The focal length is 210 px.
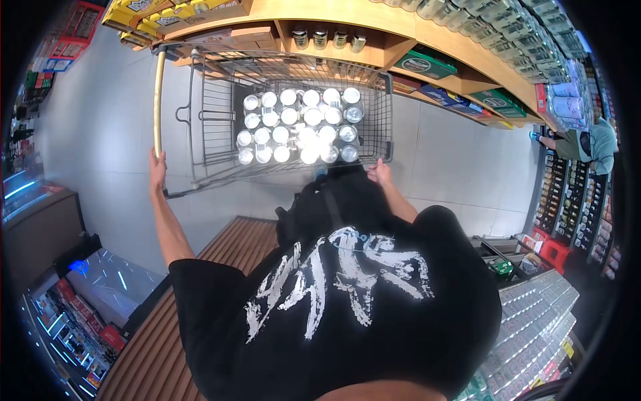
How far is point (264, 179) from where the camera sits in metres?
1.30

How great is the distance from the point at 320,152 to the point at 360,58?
1.944 feet

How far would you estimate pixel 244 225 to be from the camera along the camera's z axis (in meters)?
1.29

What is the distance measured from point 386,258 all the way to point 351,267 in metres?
0.07

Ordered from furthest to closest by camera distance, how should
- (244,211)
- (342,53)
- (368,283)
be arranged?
(244,211), (342,53), (368,283)

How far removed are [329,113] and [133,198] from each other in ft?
5.97

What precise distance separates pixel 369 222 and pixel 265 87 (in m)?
0.77

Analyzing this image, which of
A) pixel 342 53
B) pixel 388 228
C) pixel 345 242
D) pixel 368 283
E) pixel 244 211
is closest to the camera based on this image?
pixel 368 283

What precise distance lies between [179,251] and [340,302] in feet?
1.16

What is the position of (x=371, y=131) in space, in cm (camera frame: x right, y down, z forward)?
(26.7, -31.2, 88.9)

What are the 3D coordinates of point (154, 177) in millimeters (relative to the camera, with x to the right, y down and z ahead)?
(-433, -60, 433)

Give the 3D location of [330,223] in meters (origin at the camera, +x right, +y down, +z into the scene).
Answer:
(0.040, 0.058, 0.484)

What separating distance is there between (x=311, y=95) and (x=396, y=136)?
2.983ft

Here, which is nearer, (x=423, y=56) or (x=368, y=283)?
(x=368, y=283)

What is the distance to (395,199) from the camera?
54.6 centimetres

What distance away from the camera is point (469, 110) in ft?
3.28

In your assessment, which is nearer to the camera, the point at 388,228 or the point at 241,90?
the point at 388,228

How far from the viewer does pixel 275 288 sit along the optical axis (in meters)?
0.31

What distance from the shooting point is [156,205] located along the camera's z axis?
400mm

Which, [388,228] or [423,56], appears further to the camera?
[423,56]

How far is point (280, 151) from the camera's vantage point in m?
0.66

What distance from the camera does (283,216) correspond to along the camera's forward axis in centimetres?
59.5

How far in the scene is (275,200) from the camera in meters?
1.40
